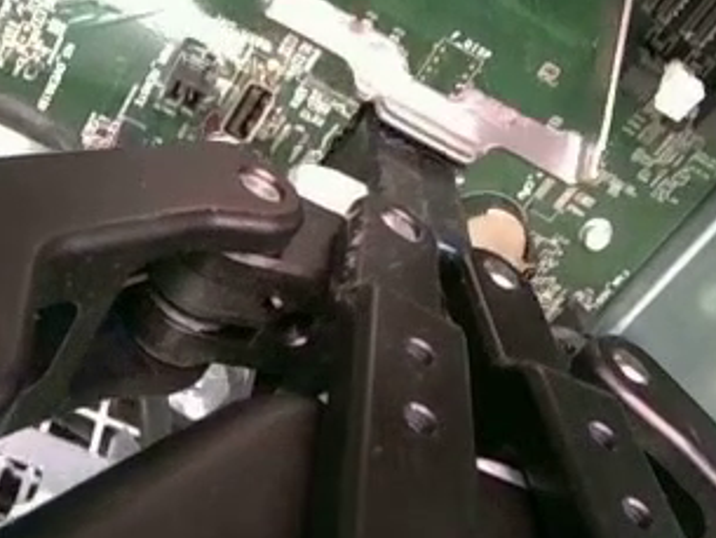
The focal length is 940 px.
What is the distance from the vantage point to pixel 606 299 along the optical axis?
0.771ft

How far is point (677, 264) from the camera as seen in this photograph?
0.222 metres

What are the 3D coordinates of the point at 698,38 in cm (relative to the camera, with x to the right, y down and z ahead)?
(7.0, -4.7, 19.1)

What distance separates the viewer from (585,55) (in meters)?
0.197

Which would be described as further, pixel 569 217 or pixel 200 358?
pixel 569 217

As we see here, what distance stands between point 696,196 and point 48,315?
0.554ft

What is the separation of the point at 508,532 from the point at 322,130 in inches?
5.15

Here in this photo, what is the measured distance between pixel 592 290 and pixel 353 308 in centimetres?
14.5

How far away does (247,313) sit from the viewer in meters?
0.117

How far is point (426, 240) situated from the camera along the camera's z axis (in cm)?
12.7

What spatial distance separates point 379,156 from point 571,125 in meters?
0.075

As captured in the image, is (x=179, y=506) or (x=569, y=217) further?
(x=569, y=217)

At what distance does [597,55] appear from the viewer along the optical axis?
7.77 inches

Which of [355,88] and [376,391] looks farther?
[355,88]

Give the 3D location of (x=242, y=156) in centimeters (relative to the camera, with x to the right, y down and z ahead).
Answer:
(-1.5, -1.5, 11.9)

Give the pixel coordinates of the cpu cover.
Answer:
[484,106]

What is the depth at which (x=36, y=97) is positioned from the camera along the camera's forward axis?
0.643ft

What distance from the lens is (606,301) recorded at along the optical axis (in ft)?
0.773
